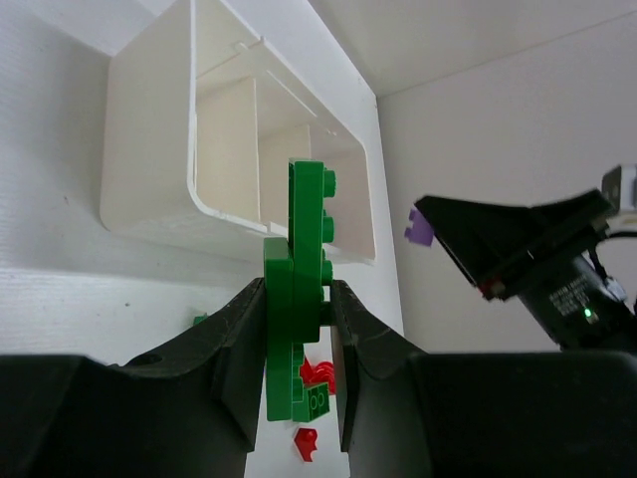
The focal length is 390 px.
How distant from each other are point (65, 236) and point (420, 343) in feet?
2.401

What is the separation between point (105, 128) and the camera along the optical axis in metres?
0.252

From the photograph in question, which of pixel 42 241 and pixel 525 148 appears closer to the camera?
pixel 42 241

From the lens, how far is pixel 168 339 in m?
0.274

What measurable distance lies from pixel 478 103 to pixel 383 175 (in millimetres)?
255

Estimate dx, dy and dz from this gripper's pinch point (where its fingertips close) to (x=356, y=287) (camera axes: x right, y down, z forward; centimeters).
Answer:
(6.2, 5.0, 45.8)

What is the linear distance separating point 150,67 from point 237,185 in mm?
95

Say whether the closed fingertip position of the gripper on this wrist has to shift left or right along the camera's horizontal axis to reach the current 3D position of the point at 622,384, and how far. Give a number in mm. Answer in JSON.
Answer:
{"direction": "right", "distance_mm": 31}

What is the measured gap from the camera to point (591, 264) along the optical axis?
27.5cm

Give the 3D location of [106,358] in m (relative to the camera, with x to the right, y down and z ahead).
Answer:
(-0.128, 0.069, 0.232)

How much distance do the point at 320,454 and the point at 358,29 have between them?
0.694 meters

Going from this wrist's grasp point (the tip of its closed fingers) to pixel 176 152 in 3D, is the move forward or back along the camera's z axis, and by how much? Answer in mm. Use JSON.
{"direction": "forward", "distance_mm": 47}

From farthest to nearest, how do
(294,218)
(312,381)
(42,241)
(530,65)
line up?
(530,65) → (312,381) → (42,241) → (294,218)

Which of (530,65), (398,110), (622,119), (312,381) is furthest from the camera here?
(398,110)

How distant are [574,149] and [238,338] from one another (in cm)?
84.7

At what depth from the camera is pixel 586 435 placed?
3.0cm

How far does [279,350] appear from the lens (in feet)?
0.448

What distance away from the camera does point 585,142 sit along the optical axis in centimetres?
72.9

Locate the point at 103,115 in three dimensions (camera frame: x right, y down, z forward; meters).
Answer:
(-0.144, -0.086, 0.255)

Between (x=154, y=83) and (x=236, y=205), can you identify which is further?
(x=236, y=205)

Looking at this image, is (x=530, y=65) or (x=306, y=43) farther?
(x=530, y=65)

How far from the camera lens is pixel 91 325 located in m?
0.227

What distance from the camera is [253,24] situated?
0.449 metres

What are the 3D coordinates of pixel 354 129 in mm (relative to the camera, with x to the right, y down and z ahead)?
(63, -212, 720)

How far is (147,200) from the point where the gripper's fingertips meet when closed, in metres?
0.114

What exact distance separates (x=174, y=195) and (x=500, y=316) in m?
0.728

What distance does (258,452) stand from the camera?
0.340 meters
